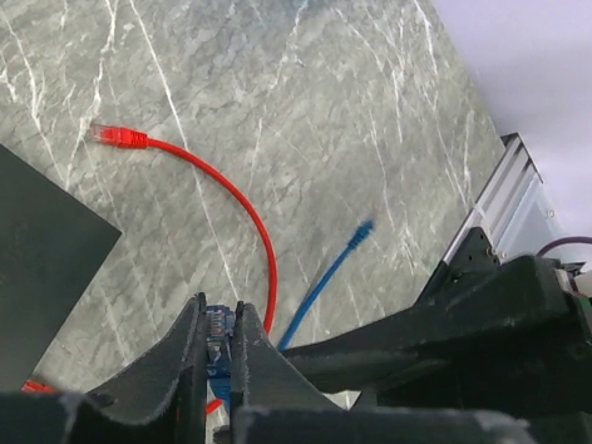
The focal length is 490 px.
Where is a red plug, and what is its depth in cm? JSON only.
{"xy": [114, 137], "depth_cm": 35.3}
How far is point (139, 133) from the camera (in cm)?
36.6
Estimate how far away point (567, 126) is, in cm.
65.9
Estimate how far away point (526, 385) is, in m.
0.154
